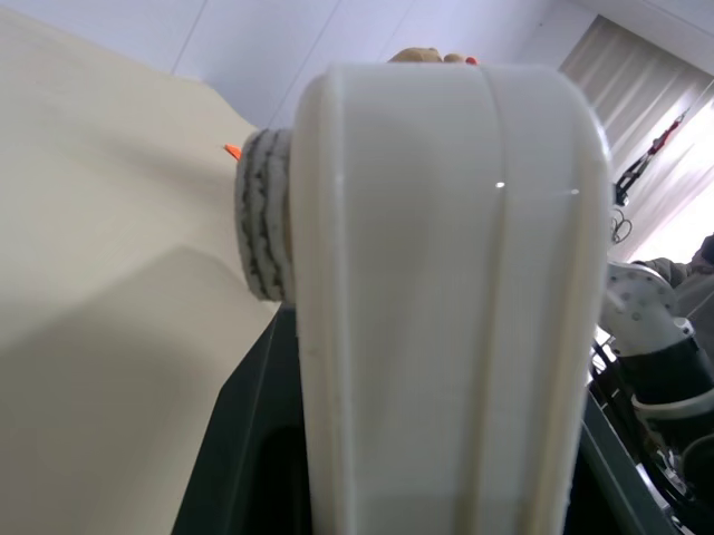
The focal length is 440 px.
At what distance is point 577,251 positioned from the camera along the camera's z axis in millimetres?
58

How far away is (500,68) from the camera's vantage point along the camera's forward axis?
0.203 feet

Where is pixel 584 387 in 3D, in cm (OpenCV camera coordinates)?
(3.2, 1.7, 6.2)

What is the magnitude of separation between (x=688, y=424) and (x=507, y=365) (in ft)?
1.140

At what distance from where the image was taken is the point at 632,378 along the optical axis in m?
0.325

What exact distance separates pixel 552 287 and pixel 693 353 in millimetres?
332

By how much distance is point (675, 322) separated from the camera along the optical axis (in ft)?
1.003

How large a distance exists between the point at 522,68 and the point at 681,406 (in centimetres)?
35.1

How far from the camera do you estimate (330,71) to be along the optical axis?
0.196ft

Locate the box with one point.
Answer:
(445, 301)

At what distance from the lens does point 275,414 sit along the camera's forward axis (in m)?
0.062

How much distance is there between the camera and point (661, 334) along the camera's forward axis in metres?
0.305

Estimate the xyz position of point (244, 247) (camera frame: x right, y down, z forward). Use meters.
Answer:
(-0.016, -0.003, 0.063)

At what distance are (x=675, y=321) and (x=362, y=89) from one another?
1.113 feet

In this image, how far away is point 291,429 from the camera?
6.1cm
